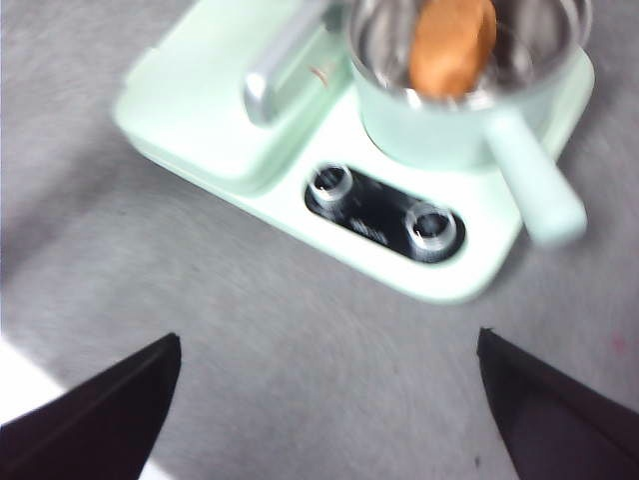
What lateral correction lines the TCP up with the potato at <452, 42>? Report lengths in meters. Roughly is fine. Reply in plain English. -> Measured sideways from the fingers, the position of the potato at <452, 42> is 0.08 m to the right.
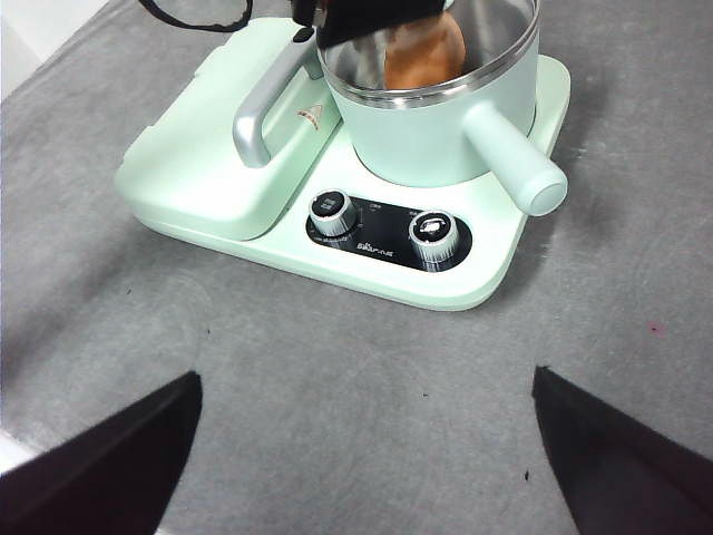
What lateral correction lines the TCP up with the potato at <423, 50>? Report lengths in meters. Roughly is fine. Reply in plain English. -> Measured sideways from the fingers, the position of the potato at <423, 50> is 0.04 m to the right.
